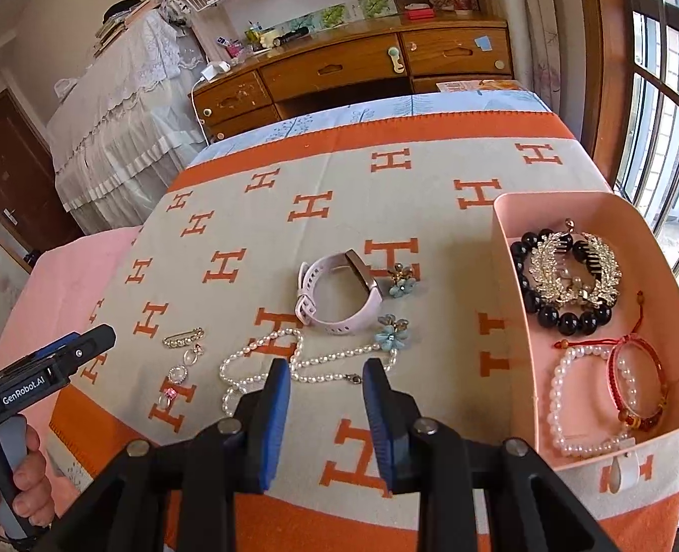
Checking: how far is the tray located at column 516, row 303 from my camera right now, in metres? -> approx. 0.150m
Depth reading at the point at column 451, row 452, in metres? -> approx. 0.065m
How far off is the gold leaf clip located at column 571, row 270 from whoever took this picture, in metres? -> approx. 0.181m
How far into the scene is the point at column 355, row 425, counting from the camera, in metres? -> approx. 0.174m
